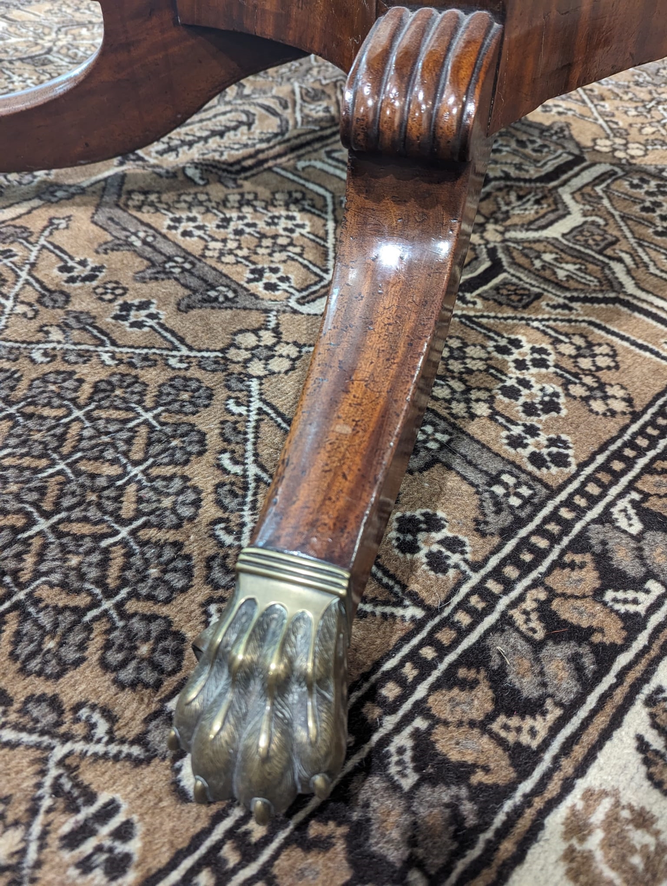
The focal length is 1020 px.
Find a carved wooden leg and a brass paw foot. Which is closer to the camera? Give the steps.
Carved wooden leg: pixel (350, 417), depth ≈ 43.9 cm
Brass paw foot: pixel (270, 685), depth ≈ 38.3 cm
Compare the depths: 38.3 < 43.9
Closer: brass paw foot
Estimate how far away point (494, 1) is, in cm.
46.3
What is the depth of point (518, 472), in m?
0.564
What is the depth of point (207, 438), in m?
0.584
